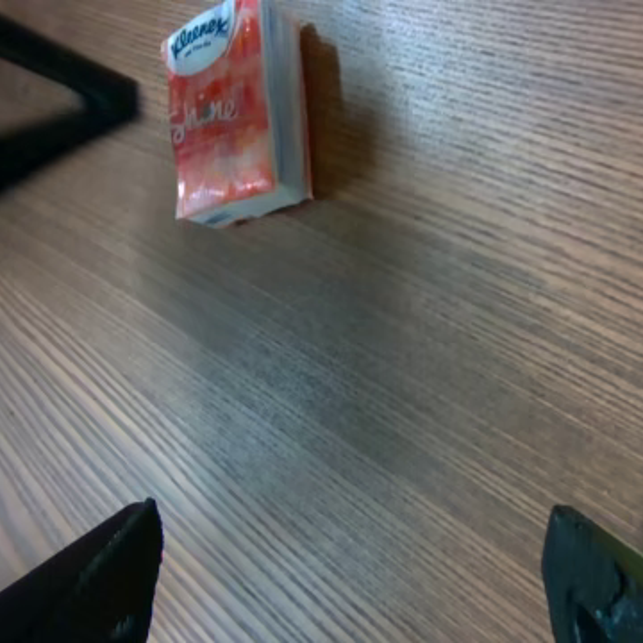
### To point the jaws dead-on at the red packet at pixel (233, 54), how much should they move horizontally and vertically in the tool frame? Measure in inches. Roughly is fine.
2 in to the left / 3 in up

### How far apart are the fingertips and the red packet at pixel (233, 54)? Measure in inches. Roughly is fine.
about 7 in

